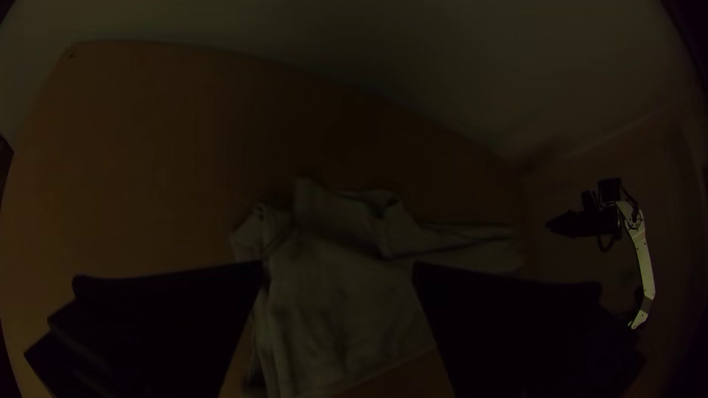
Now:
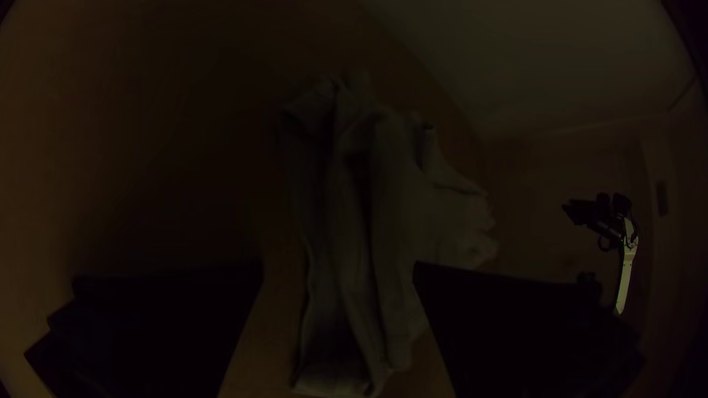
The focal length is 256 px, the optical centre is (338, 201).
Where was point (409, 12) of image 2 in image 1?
[391, 76]
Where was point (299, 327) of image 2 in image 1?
[250, 364]
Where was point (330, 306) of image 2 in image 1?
[269, 355]
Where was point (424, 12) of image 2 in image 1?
[405, 71]
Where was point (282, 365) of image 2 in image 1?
[237, 382]
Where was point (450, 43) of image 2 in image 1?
[446, 90]
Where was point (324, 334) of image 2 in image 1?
[266, 371]
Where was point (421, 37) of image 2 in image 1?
[414, 94]
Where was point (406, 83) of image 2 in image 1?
[390, 156]
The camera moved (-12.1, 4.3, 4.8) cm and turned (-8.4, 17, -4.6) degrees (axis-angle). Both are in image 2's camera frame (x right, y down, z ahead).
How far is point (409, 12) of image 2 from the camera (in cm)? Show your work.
Same point in image 1: (391, 76)
Lens distortion: too large to triangulate
Depth ≈ 32.1 cm
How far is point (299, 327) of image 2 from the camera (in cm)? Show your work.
Same point in image 1: (250, 364)
Lens distortion: too large to triangulate
Depth ≈ 12.1 cm
